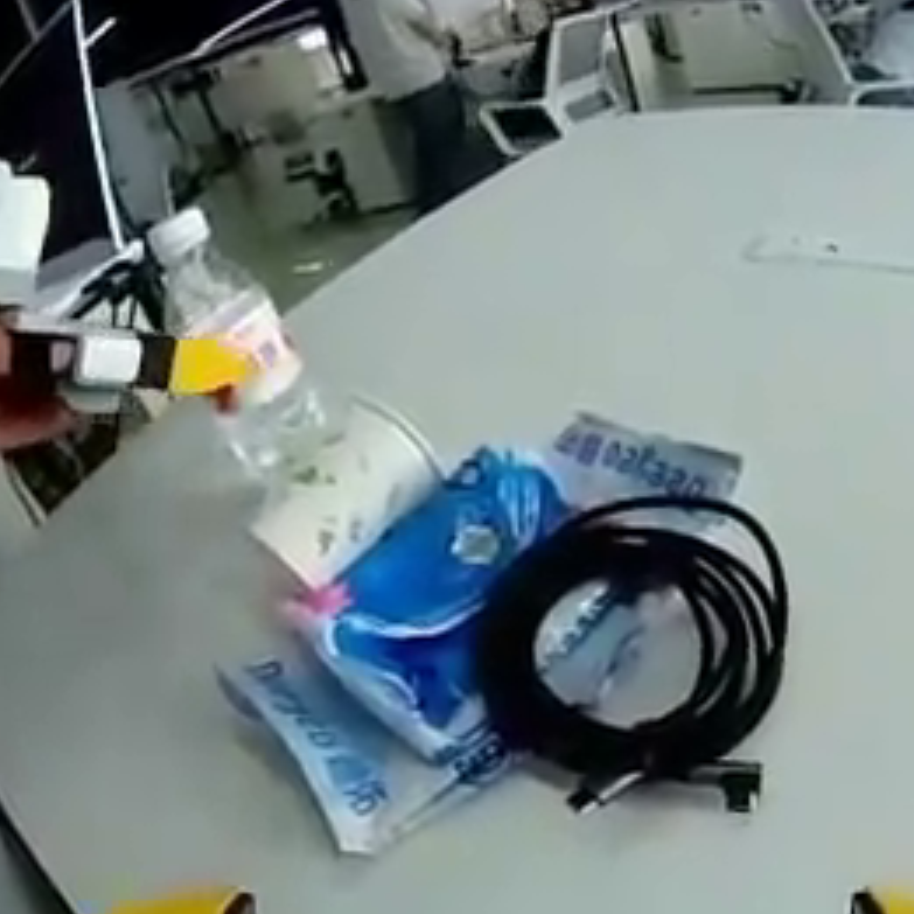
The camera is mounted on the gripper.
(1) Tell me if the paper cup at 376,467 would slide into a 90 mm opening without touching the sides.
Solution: yes
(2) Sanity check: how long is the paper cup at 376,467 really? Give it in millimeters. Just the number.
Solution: 82
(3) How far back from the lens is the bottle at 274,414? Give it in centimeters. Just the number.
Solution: 38.8
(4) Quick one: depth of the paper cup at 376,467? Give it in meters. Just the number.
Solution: 0.317
